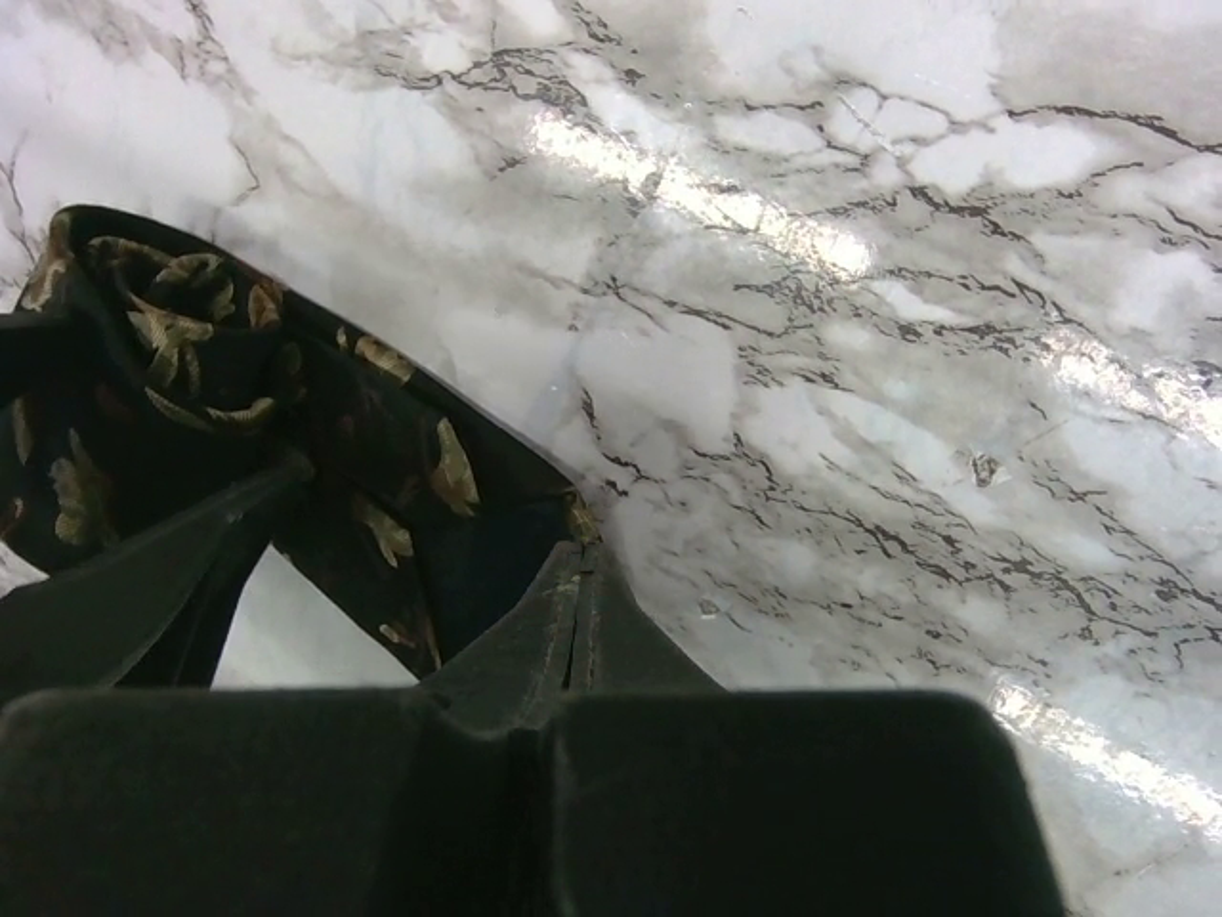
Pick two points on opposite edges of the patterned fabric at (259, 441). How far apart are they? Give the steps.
Actual span ~ 13.8 cm
Endpoints: (38, 380), (596, 534)
Apparent span = sqrt((596 - 38)**2 + (534 - 380)**2) = 579 px
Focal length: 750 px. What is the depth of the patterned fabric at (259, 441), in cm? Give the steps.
Distance from the camera = focal length * actual span / apparent span = 750 * 13.8 / 579 = 17.9 cm
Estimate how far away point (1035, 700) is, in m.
0.160
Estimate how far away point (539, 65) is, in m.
0.180
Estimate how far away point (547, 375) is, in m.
0.191
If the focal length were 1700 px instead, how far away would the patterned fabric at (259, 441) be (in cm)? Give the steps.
Distance from the camera = focal length * actual span / apparent span = 1700 * 13.8 / 579 = 40.5 cm
